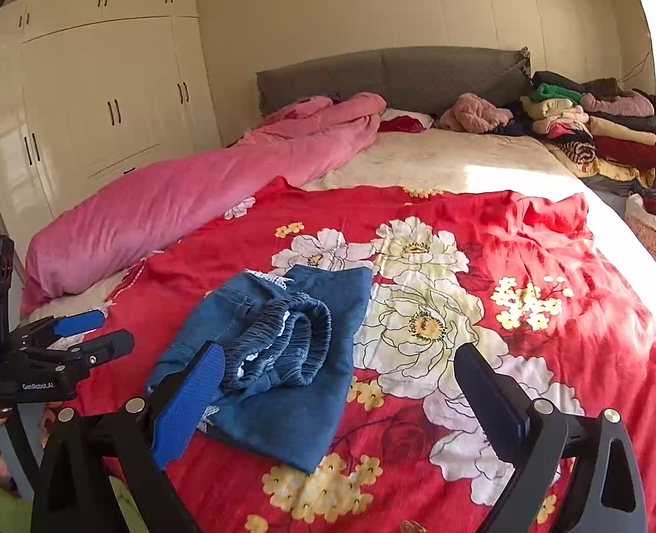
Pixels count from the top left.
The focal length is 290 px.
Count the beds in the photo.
One bed
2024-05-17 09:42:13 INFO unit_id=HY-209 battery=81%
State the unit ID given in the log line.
The unit ID in the log line is HY-209.
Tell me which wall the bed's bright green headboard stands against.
The headboard is grey rather than bright green, and it stands against the cream wall at the back.
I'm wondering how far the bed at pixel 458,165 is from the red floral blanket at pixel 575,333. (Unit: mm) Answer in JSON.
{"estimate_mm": 740}
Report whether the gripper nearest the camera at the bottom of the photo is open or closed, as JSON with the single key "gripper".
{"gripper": "open"}
